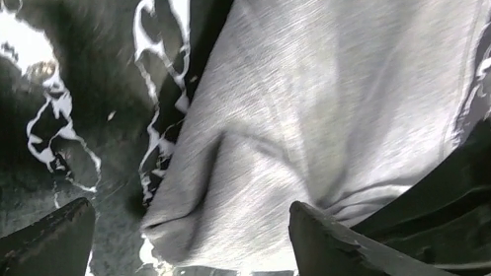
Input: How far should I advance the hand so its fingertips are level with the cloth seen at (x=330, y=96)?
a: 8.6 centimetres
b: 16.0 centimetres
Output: a
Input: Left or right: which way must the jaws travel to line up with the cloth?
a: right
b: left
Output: a
